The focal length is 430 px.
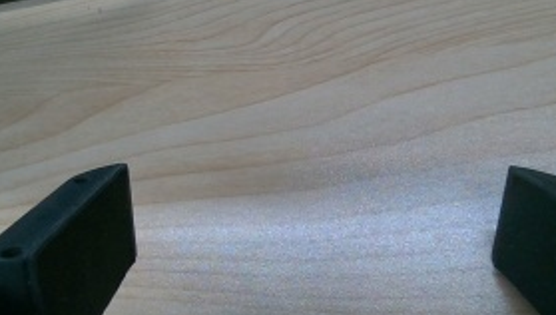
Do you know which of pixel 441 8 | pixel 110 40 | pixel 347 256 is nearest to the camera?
pixel 347 256

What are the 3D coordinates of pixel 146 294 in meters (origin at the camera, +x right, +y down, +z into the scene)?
(-0.028, 0.029, 0.091)

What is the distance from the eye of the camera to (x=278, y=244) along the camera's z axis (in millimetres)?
90

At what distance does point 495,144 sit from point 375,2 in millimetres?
55

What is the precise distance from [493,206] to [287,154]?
0.044 m

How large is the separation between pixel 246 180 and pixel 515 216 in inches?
2.17

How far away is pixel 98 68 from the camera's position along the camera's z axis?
0.137 metres

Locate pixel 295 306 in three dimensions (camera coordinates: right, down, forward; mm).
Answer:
(3, 28, 82)

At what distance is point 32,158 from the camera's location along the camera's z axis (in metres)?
0.122

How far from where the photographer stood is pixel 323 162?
97 millimetres

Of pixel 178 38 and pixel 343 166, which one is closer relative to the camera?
pixel 343 166

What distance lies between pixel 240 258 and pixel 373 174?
0.109ft

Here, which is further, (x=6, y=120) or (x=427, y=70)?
(x=6, y=120)

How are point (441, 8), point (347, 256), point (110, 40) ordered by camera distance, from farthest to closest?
point (110, 40) > point (441, 8) > point (347, 256)

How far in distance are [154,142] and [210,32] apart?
0.041m

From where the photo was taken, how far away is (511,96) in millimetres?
95

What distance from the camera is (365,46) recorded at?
4.47 inches

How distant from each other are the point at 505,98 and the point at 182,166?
0.076 m

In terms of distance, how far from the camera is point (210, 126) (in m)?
0.112

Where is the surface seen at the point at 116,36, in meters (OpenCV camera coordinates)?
(-0.054, -0.040, 0.144)

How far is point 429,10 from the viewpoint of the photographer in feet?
0.377

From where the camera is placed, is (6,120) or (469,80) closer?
(469,80)

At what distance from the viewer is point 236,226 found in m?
0.094
